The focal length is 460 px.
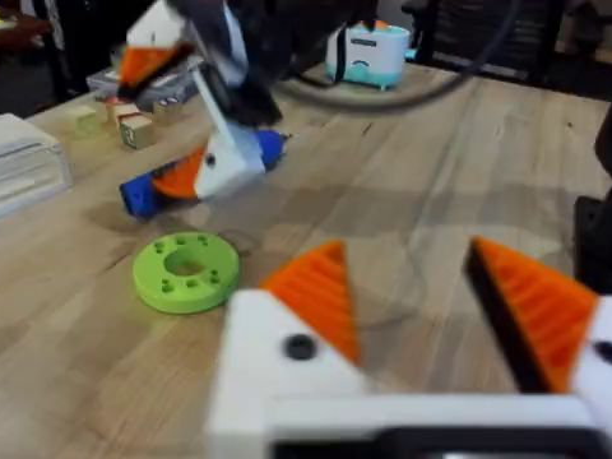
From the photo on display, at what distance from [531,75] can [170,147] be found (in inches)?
59.21

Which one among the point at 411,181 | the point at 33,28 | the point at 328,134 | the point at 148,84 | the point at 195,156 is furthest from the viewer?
the point at 33,28

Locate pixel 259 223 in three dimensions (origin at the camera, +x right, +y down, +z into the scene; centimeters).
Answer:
(-4.8, -0.6, 47.6)

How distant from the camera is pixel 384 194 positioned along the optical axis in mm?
538

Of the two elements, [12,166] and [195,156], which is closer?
[195,156]

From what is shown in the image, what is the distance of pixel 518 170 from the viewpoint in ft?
1.983

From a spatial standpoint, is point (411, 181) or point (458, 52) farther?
point (458, 52)

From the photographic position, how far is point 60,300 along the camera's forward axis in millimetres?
373

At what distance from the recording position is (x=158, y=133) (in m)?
0.620

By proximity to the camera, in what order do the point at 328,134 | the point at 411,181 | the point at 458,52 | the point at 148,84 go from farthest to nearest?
1. the point at 458,52
2. the point at 328,134
3. the point at 411,181
4. the point at 148,84

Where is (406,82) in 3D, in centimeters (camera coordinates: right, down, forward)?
(18.0, -26.5, 84.3)

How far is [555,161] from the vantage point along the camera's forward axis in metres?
0.631

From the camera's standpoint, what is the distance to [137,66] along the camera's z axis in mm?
407

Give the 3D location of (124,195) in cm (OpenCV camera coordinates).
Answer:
(-17.8, -3.3, 45.2)

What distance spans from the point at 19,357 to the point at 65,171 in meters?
0.231

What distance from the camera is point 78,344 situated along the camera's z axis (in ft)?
1.115

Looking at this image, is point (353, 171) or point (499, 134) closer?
point (353, 171)

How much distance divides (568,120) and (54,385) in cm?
78.3

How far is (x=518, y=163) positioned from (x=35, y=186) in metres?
0.582

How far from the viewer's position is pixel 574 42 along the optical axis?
1939mm

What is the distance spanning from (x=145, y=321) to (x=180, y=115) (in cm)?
37.9

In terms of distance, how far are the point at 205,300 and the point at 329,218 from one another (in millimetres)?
176

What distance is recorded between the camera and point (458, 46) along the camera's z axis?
172.9cm
